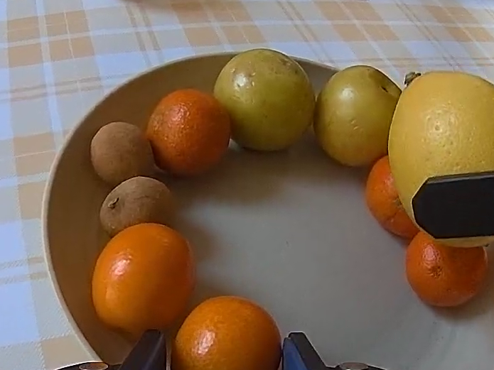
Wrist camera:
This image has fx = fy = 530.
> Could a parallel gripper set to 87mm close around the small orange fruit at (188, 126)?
Yes.
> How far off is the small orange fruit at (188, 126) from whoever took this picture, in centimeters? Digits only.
21.2
